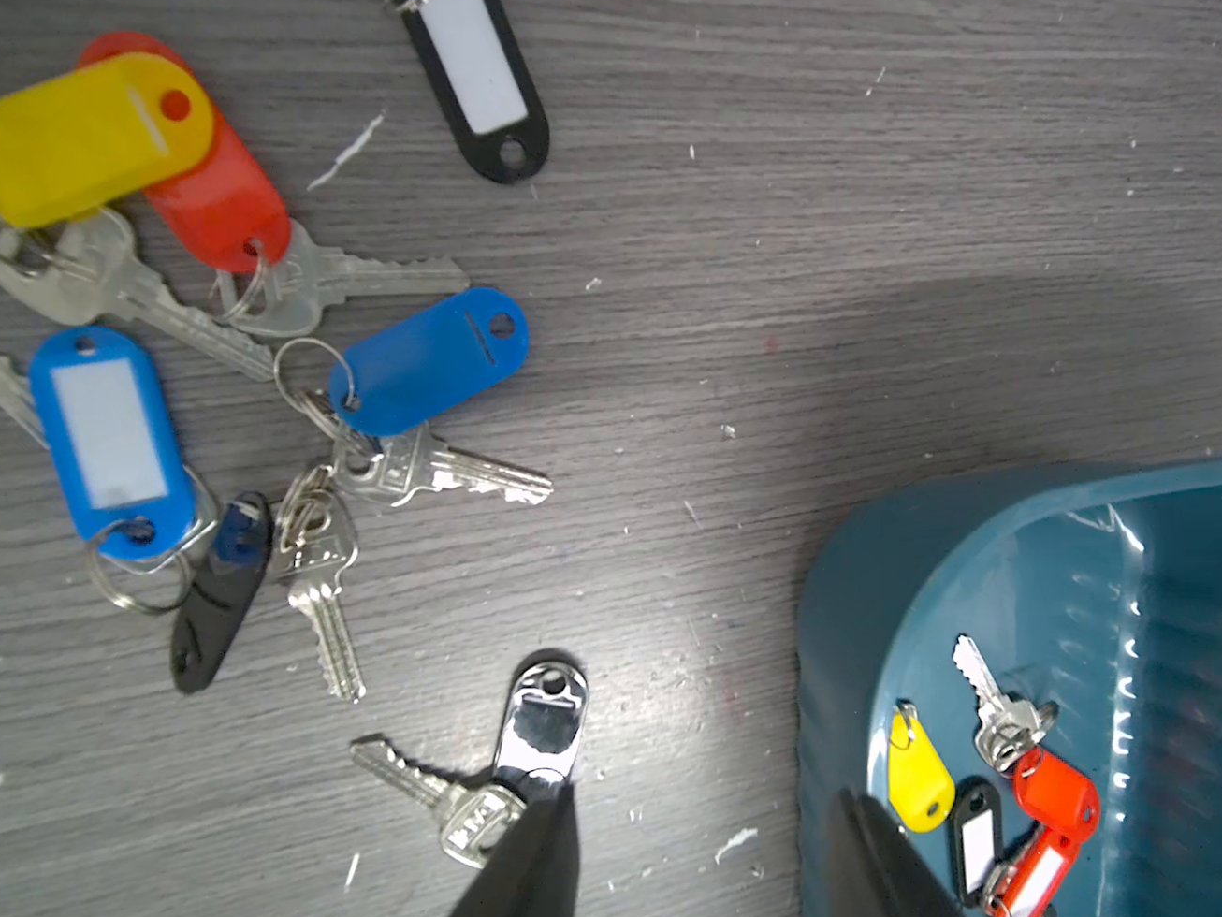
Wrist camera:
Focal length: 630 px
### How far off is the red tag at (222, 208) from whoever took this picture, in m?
~0.136 m.

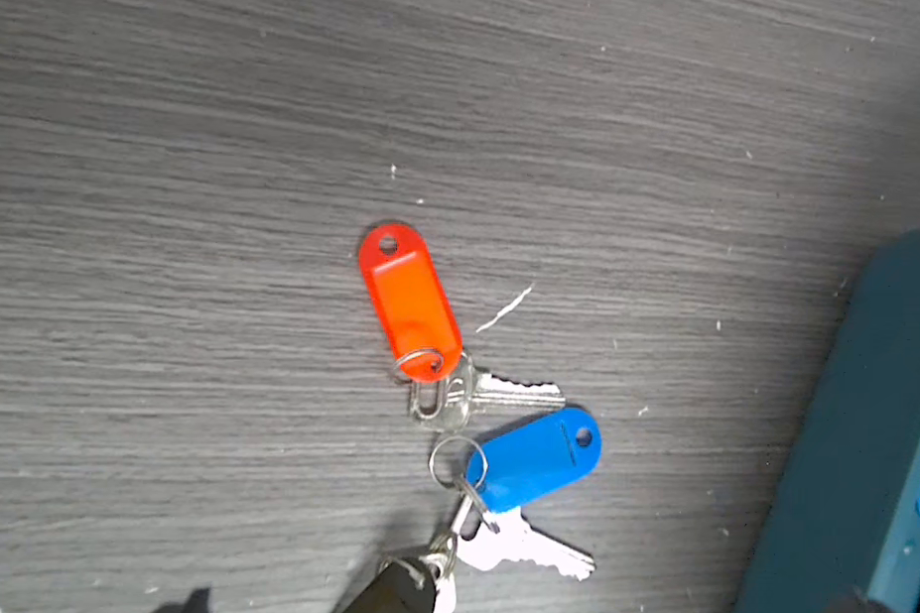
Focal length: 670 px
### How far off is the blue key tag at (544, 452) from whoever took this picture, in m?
~0.221 m.

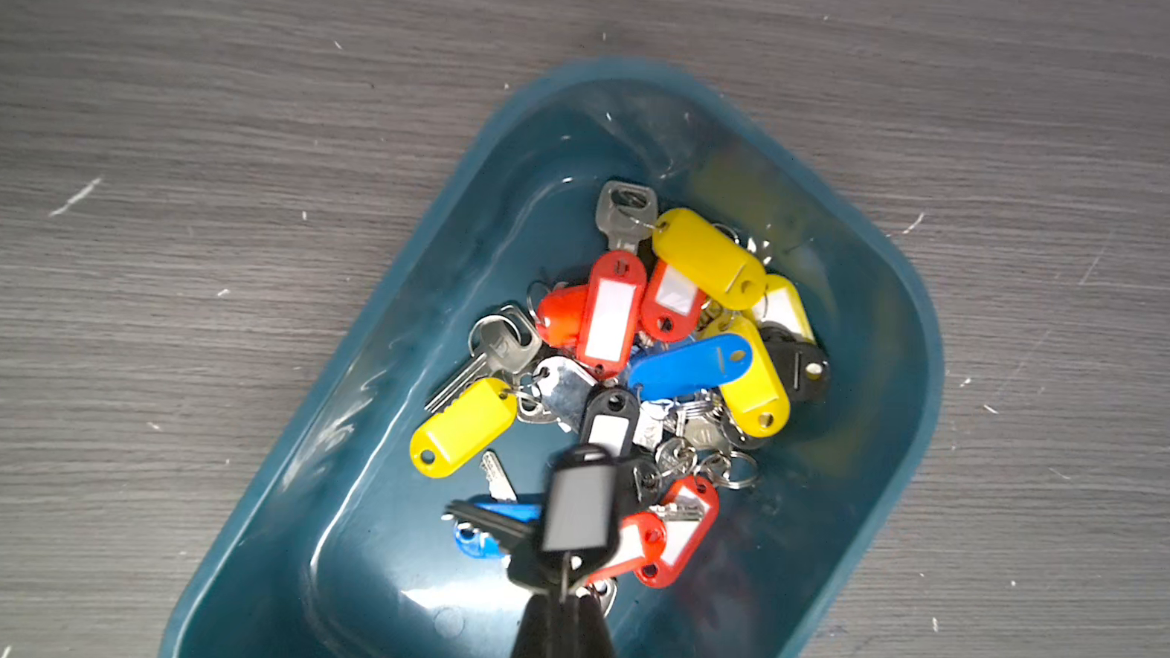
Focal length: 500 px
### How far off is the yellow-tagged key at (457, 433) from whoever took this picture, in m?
~0.198 m.

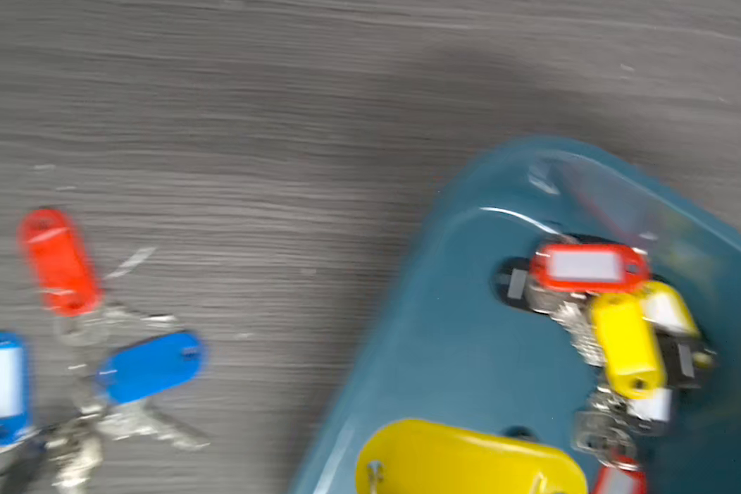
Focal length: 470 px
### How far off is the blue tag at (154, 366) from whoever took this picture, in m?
~0.222 m.

